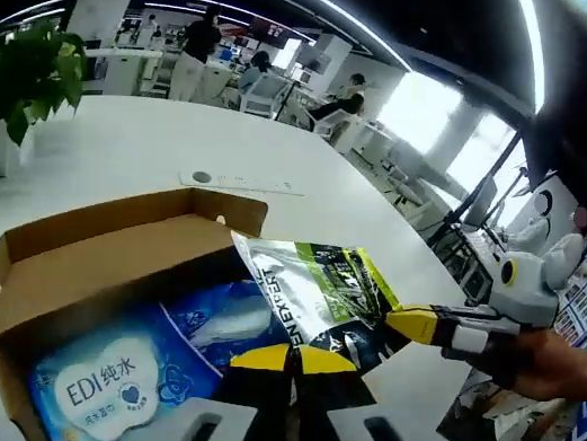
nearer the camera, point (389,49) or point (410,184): Point (410,184).
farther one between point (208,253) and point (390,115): Point (390,115).
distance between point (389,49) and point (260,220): 4785 mm.
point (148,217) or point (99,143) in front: Point (148,217).
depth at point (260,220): 257 mm.
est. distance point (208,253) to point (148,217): 149 mm.
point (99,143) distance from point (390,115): 4930 mm.
